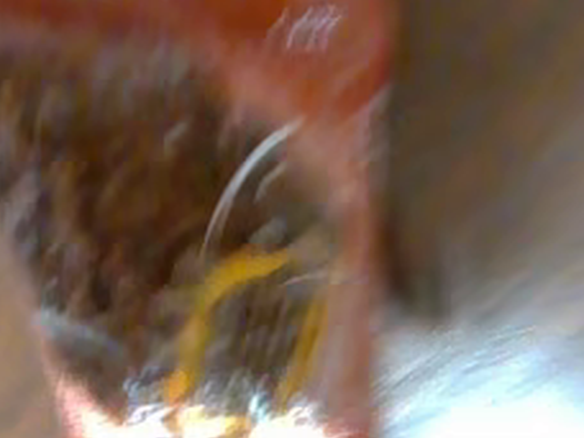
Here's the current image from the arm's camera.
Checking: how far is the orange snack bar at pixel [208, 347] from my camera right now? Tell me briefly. It's roughly 0.101 metres from the lens.
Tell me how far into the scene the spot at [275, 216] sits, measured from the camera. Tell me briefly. About 0.096 metres.
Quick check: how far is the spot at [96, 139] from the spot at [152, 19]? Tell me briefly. roughly 0.015 metres
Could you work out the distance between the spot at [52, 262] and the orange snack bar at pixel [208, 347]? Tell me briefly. Somewhere around 0.021 metres.
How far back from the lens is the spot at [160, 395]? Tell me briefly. Depth: 0.104 metres.
